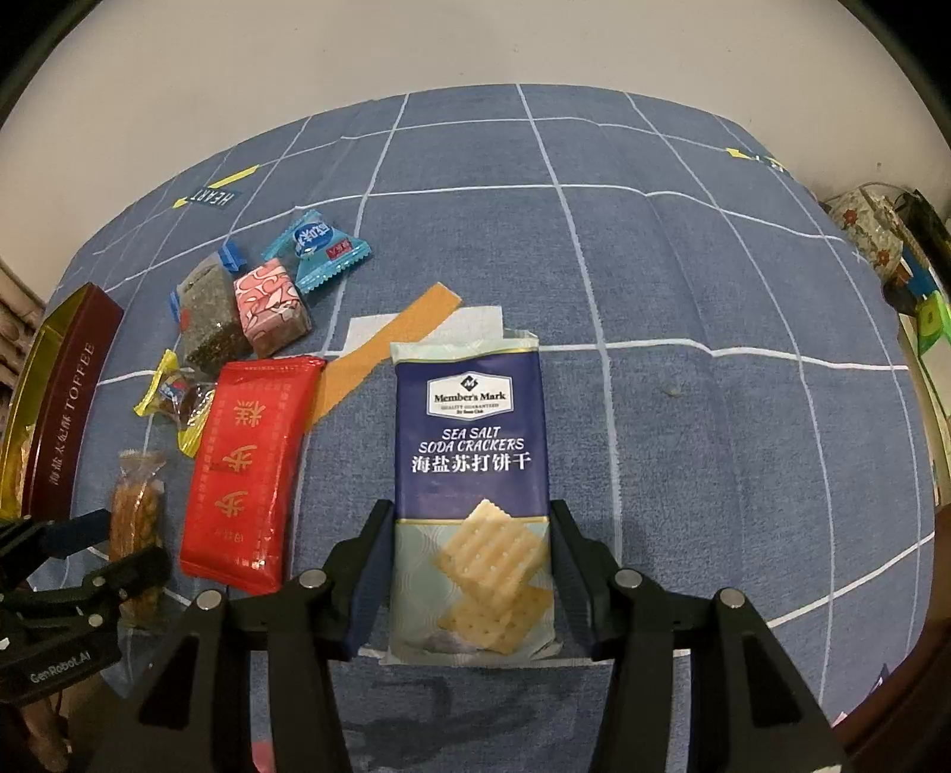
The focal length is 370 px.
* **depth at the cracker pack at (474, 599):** 4.0 in.
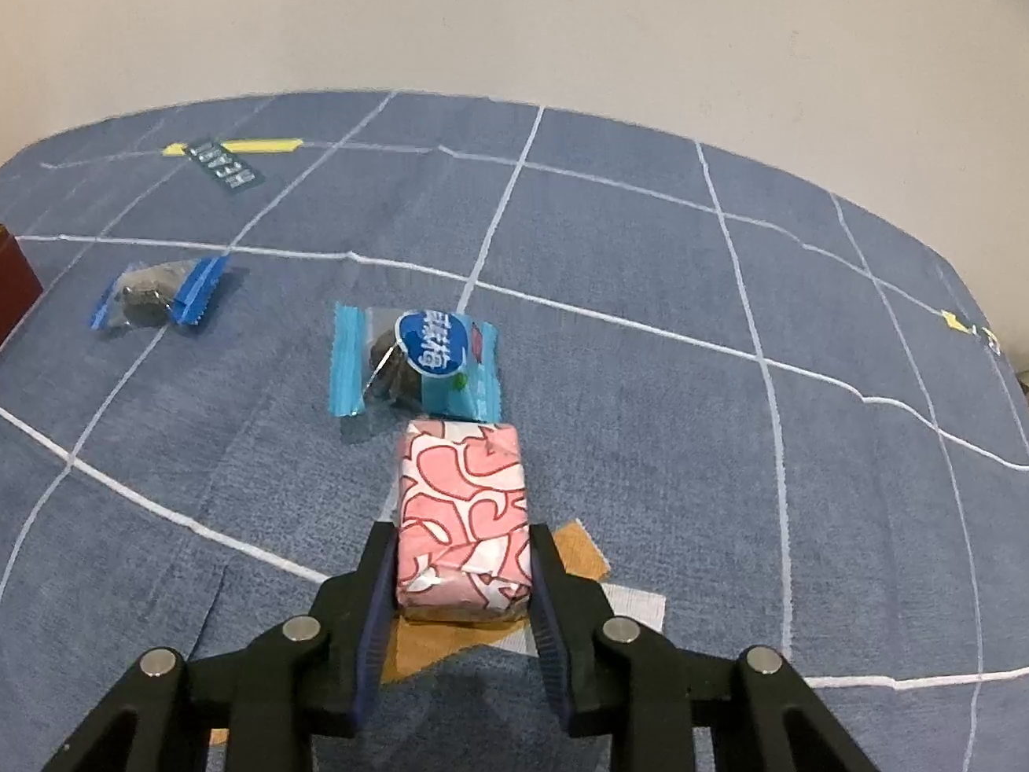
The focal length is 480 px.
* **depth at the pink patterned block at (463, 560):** 4.1 in.
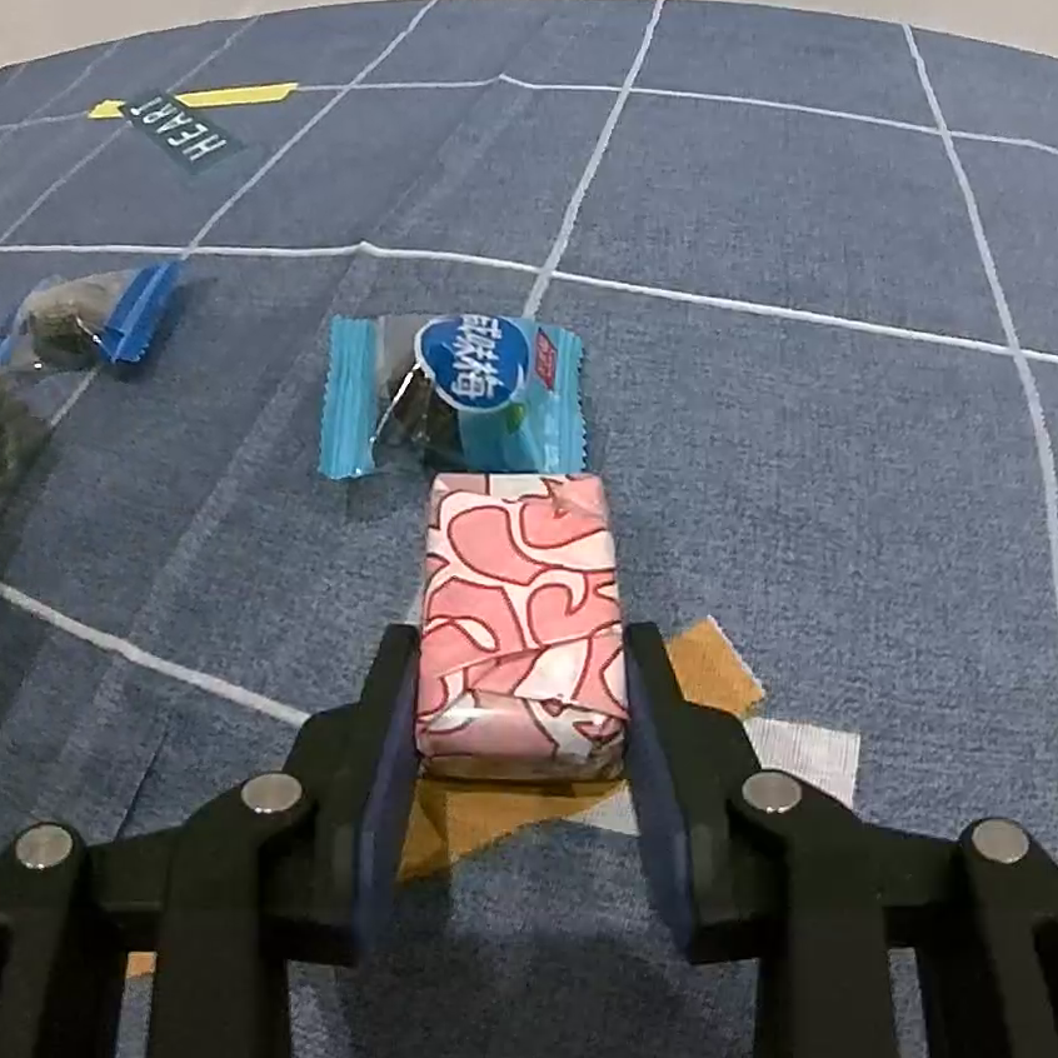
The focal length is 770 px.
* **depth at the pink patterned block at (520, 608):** 4.4 in.
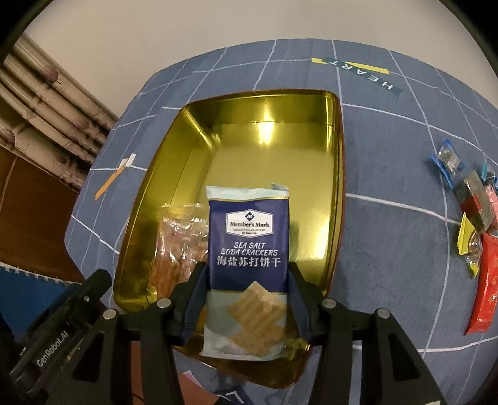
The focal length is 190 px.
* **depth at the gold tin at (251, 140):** 8.1 in.
